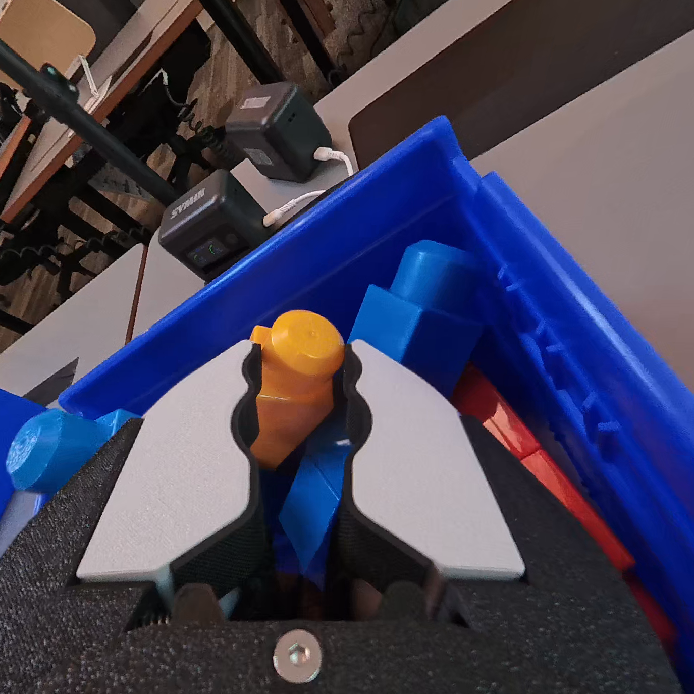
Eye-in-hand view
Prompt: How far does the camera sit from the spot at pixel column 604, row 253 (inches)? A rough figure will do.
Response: Approx. 8 in

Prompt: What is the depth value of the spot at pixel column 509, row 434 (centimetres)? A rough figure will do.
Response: Approx. 15 cm

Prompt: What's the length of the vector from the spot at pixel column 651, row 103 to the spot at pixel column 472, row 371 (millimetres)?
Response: Approx. 170 mm

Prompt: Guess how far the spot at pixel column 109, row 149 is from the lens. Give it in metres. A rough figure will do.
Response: Approx. 0.44 m

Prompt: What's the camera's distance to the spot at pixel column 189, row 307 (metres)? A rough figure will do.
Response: Approx. 0.16 m

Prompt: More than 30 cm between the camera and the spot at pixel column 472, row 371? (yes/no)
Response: No

